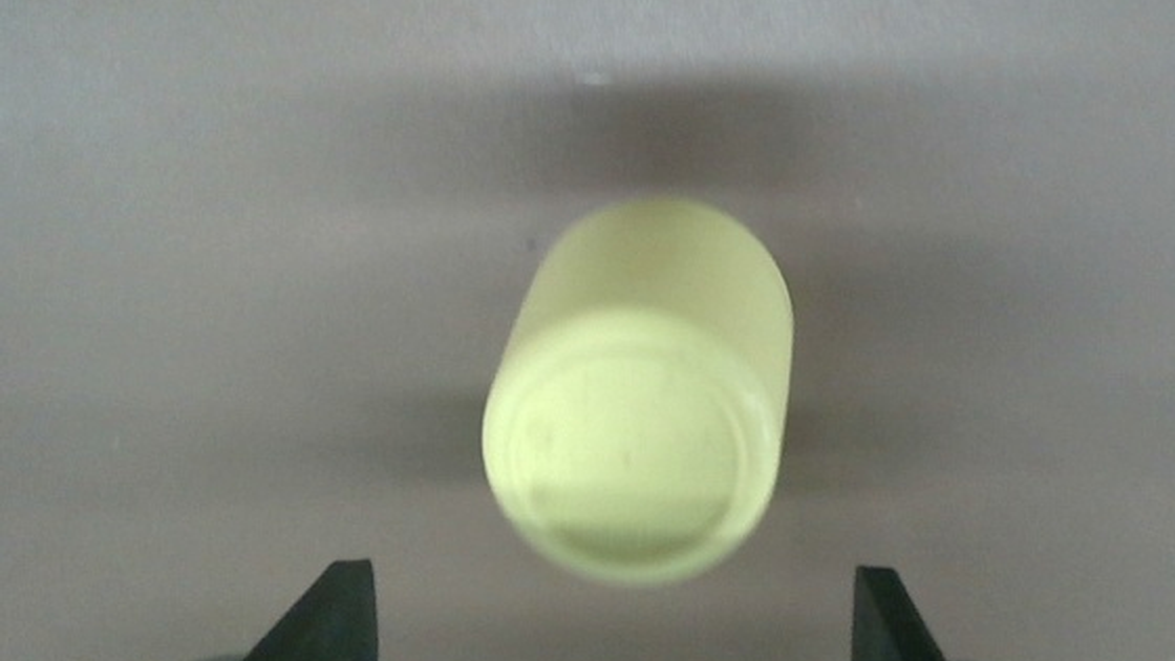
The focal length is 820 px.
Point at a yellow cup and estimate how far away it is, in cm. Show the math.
Location: (636, 406)
Edges: (499, 365), (783, 413)
Span in the image = sqrt((783 - 499)^2 + (413 - 365)^2) = 288 px
Real span: about 5.5 cm
Depth = focal length * real span / span in the image = 820 * 5.5 / 288 = 15.7 cm
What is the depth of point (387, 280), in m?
0.232
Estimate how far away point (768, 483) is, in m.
0.155
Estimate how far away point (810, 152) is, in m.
0.219
